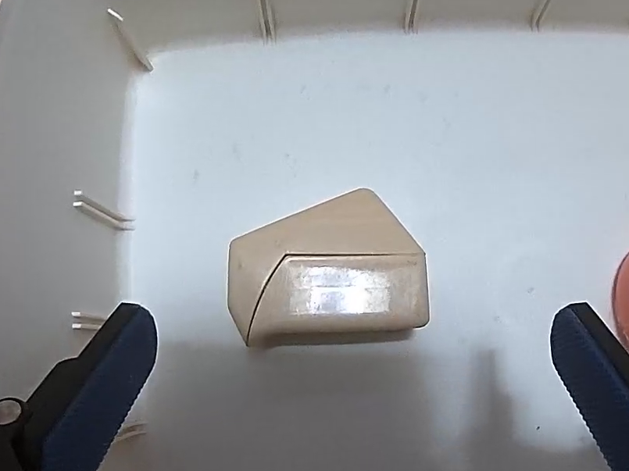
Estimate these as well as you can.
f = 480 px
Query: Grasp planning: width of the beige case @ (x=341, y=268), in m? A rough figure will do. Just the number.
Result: 0.04
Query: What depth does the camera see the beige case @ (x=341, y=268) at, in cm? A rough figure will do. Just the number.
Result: 14
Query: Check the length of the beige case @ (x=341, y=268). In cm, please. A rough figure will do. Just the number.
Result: 6
